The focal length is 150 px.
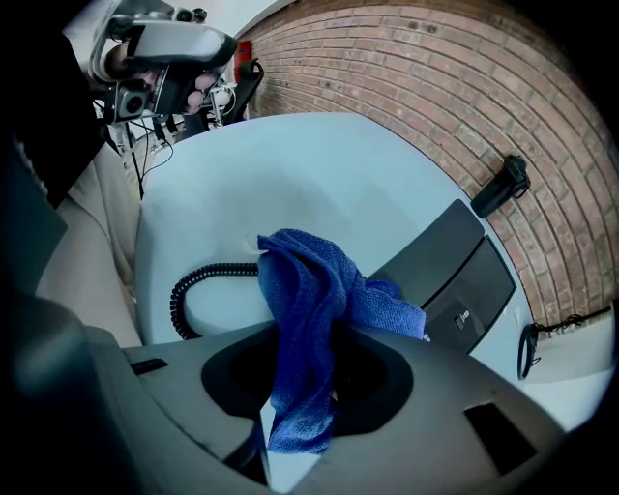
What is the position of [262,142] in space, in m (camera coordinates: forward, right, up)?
(0.277, -0.106, 0.232)

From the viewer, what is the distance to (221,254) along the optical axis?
153mm

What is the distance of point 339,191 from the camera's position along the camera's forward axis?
0.223 meters

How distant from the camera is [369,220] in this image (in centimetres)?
20.2

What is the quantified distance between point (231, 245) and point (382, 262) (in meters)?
0.185

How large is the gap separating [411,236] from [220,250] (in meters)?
0.268

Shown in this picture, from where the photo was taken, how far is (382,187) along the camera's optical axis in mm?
247

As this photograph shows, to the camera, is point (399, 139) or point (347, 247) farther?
point (399, 139)

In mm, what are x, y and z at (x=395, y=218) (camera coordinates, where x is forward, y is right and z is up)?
(212, 136, 44)

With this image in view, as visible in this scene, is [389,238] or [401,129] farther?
[401,129]

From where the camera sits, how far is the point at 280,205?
19.5 cm

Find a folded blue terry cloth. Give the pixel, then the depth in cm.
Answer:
[312, 275], 9.3 cm

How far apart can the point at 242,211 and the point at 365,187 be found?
205 mm

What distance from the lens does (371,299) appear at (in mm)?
90

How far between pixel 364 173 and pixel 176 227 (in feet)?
1.083

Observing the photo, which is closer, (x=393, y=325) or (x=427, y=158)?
(x=393, y=325)

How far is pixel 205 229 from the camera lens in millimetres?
166

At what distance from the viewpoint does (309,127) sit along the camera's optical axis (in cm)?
34.5
